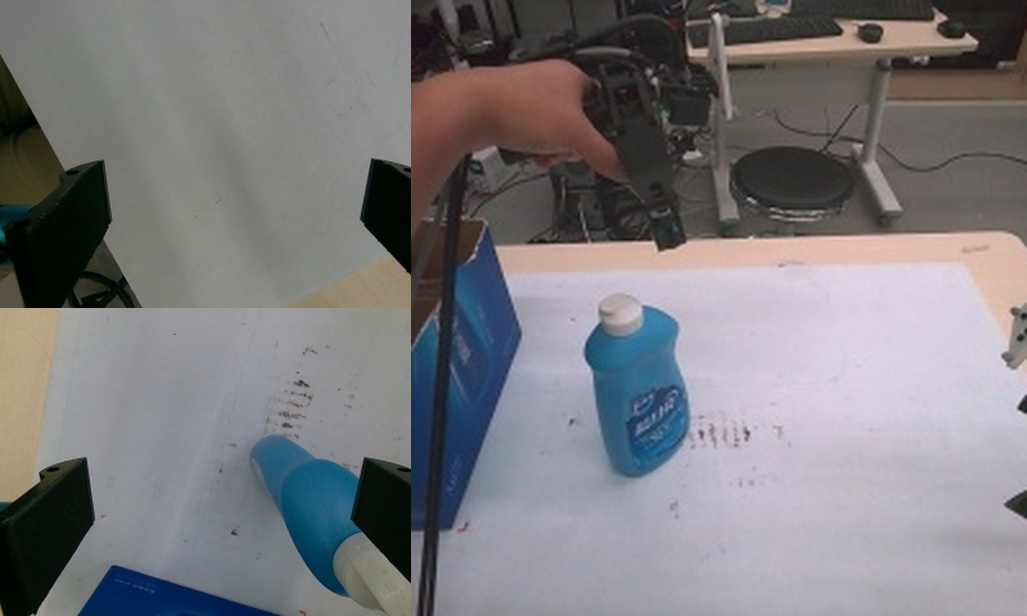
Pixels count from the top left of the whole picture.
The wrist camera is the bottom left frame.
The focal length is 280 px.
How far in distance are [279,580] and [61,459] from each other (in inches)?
11.66

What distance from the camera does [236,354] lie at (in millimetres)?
292

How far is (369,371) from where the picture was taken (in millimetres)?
292

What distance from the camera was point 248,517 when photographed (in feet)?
1.063

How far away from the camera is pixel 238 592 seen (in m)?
0.342

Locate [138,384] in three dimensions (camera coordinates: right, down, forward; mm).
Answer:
(-73, -84, 301)

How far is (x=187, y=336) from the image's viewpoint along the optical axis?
29.0cm

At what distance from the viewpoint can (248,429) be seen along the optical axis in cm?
30.6

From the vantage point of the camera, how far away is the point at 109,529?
0.333 metres

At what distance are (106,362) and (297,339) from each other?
7.99 inches

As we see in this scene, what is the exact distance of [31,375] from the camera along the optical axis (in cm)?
31.4

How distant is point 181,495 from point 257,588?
14.8 cm

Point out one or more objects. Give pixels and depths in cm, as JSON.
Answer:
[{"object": "blue bottle", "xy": [311, 500], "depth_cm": 15.6}]

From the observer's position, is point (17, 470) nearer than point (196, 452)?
No

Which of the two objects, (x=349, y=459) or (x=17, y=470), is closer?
(x=349, y=459)

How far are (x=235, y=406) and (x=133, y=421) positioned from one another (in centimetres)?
11.3

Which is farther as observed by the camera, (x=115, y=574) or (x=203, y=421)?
(x=115, y=574)

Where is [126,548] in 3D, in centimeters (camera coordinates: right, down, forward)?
(-9.6, 10.6, 33.7)
